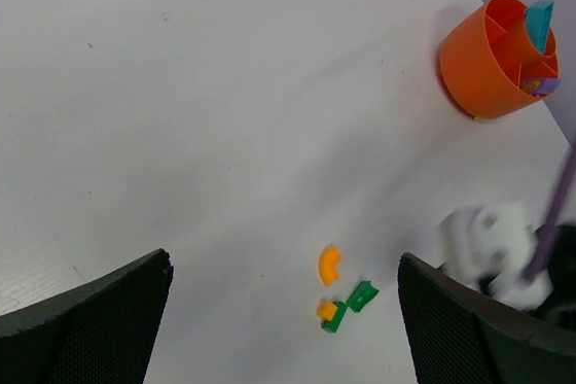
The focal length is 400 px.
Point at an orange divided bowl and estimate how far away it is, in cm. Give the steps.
Pixel: (488, 54)
Opposite edges: (466, 19), (532, 102)
Apparent size = sqrt((532 - 466)^2 + (102 - 19)^2) = 106 px
Real size: about 13.8 cm
Depth = focal length * real size / apparent size = 400 * 13.8 / 106 = 52.1 cm
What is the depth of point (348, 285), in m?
0.439
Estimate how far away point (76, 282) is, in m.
0.326
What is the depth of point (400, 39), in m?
0.557
